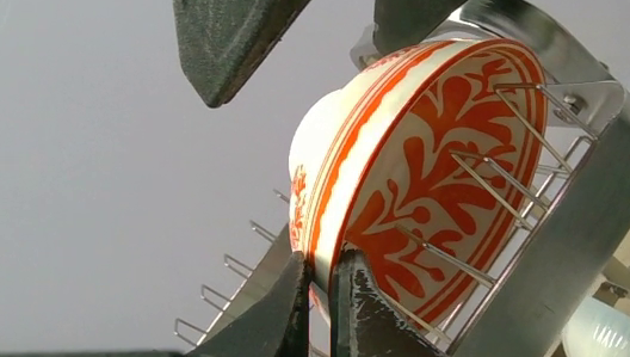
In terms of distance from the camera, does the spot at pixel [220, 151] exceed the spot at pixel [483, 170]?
yes
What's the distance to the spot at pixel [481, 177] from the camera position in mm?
approx. 184 mm
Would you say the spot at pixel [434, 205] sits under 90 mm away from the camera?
no
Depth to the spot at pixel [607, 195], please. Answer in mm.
approx. 156 mm
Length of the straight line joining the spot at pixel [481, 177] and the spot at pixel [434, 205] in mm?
approx. 20 mm
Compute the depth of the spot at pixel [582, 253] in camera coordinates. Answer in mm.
approx. 157 mm
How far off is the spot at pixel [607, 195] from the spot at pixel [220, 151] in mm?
approx. 509 mm
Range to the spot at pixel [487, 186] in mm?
approx. 182 mm
